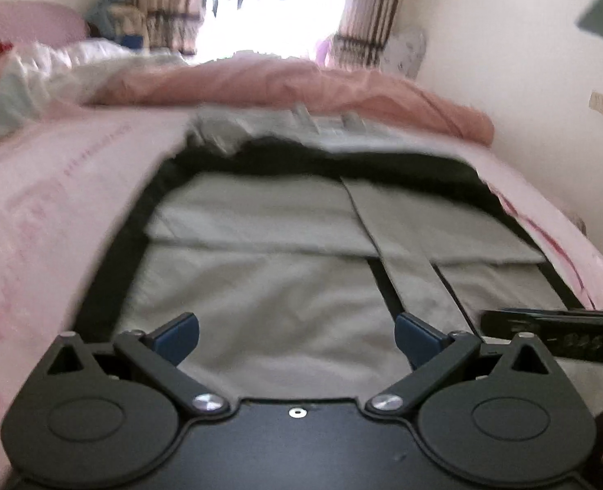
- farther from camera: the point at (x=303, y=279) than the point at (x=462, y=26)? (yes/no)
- No.
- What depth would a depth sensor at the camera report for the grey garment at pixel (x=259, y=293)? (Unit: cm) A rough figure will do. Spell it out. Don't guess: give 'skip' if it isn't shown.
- Twenty-two centimetres.
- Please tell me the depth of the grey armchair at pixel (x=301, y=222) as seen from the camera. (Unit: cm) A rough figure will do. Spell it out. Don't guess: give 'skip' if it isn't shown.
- skip
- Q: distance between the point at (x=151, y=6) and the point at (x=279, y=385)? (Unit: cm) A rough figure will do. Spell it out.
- Two hundred seventy-five centimetres.
